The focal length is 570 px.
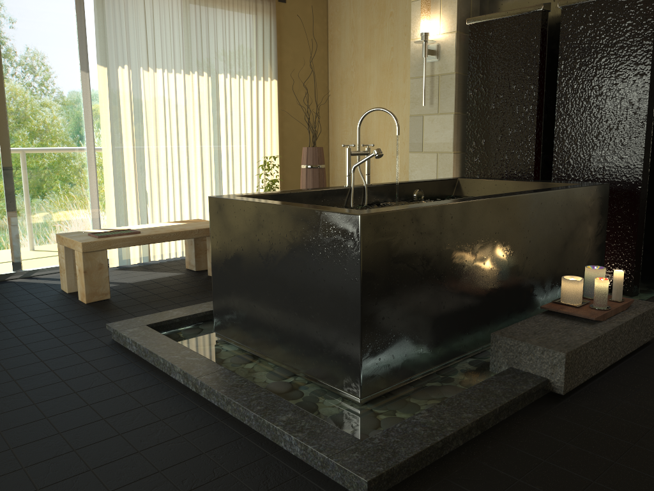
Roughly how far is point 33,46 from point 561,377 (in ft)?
13.9

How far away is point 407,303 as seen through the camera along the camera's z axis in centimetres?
226

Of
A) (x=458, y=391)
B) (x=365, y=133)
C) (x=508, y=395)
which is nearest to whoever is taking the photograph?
(x=508, y=395)

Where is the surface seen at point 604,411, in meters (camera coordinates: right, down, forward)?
(1.04, 0.65, 2.12)

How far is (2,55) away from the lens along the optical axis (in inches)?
163

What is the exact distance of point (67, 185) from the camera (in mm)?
4540

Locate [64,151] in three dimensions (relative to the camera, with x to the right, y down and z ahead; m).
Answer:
(-2.09, -0.67, 4.50)

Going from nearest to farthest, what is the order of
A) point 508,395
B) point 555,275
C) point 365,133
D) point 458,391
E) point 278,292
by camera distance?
1. point 508,395
2. point 458,391
3. point 278,292
4. point 555,275
5. point 365,133

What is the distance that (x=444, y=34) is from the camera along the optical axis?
4.49 m

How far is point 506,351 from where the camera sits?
2.36m

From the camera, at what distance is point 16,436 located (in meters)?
1.98

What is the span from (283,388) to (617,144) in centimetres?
271

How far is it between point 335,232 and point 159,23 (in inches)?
134

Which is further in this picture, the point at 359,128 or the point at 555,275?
the point at 359,128

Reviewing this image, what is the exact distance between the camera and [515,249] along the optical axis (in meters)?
2.77

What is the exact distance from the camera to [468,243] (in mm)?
2495

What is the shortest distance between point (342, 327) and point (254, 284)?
0.59 metres

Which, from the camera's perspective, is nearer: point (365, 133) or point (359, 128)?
point (359, 128)

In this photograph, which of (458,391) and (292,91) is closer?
(458,391)

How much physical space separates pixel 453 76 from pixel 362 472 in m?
3.57

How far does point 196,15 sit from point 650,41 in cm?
349

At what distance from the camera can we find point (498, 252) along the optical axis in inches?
105

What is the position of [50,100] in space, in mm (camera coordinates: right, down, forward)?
(-2145, -1054, 4387)
